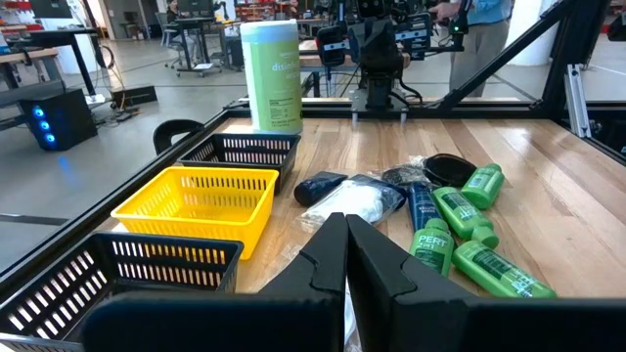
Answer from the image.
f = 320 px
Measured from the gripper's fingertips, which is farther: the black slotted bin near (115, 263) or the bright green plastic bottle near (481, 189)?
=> bright green plastic bottle
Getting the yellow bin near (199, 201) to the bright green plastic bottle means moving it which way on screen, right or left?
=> right
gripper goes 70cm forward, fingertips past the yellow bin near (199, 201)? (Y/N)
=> Y
